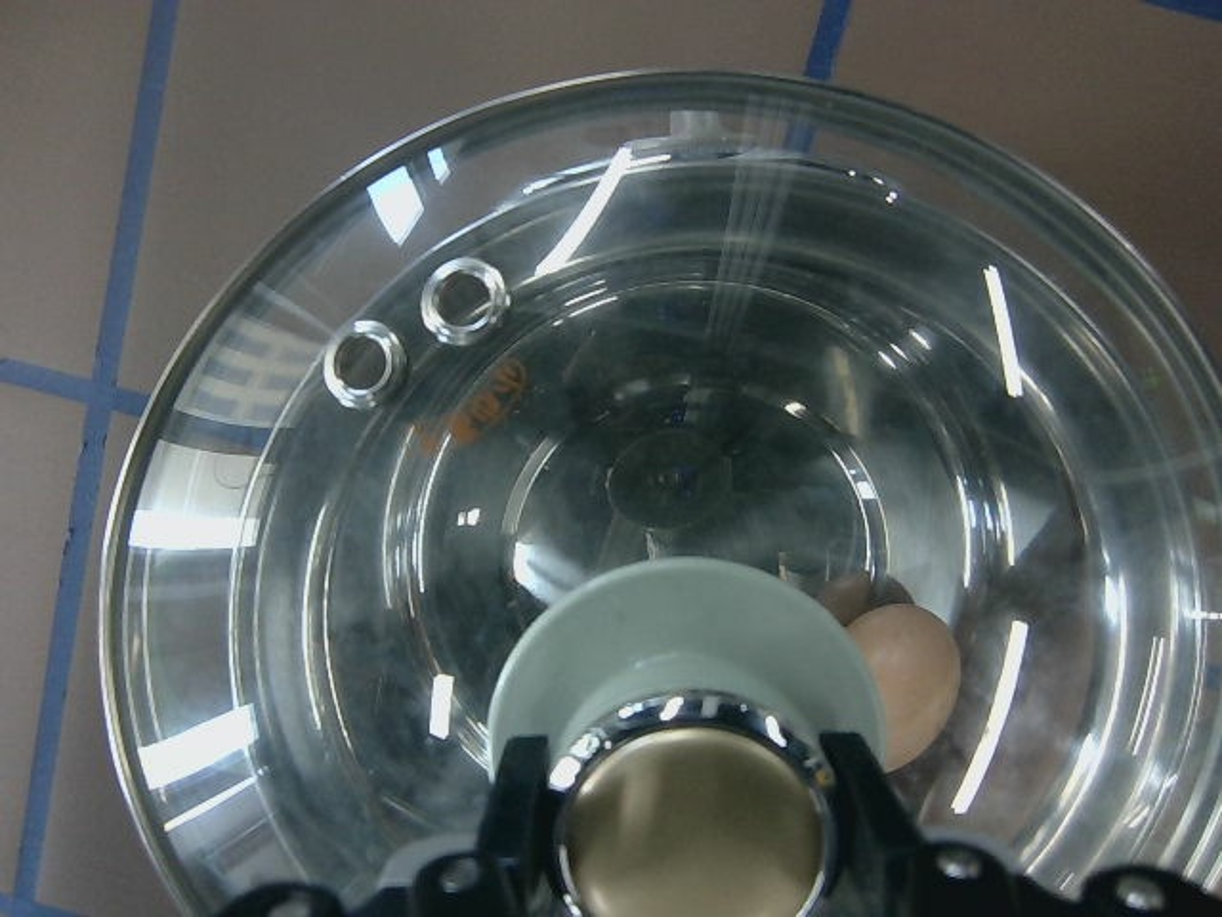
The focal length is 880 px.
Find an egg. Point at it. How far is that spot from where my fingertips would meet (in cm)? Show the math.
Where the fingertips would meet: at (682, 784), depth ≈ 16.0 cm
Egg: at (909, 650), depth ≈ 27.2 cm
Ahead = object depth − fingertip depth = 27.2 − 16.0 = 11.2 cm
Right of the fingertips ≈ 7.8 cm
Down from the fingertips ≈ 0.1 cm
Total distance = √(ahead² + right² + down²) = √(11.2² + 7.8² + 0.1²) = 13.6 cm
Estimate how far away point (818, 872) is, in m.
0.128
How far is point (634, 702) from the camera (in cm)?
13.7
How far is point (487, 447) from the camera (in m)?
0.275
